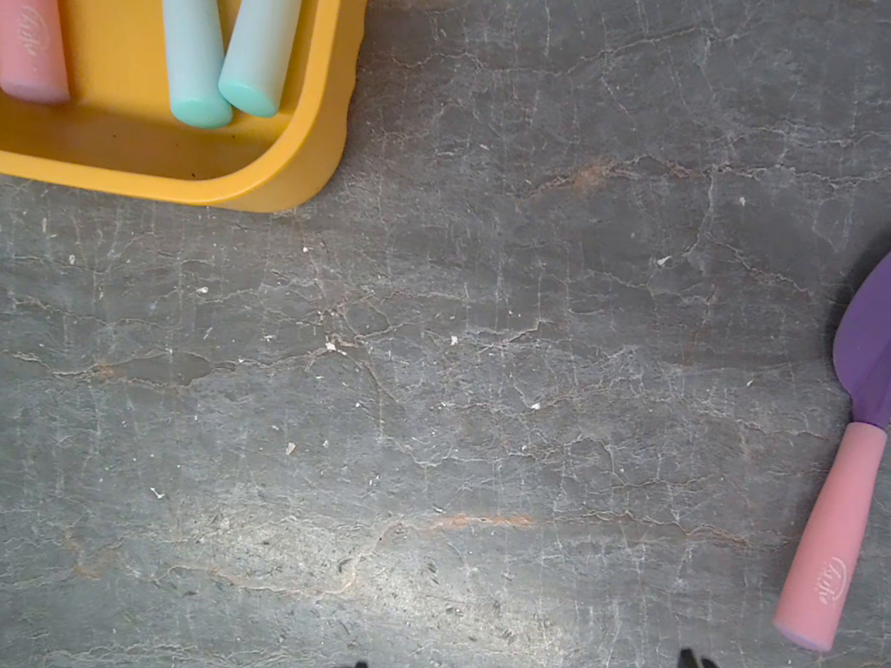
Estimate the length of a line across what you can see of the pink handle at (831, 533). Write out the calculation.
Real size ≈ 10.4 cm
Edge pixels: (799, 643), (865, 423)
Size in the image = sqrt((865 - 799)^2 + (643 - 423)^2) = 230 px
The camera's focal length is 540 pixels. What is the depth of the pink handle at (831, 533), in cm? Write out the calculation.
Depth = focal length * real size / size in the image = 540 * 10.4 / 230 = 24.4 cm
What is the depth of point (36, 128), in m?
0.27
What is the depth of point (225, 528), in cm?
28.5
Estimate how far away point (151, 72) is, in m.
0.27
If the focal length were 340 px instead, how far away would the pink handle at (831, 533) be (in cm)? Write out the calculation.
Depth = focal length * real size / size in the image = 340 * 10.4 / 230 = 15.4 cm
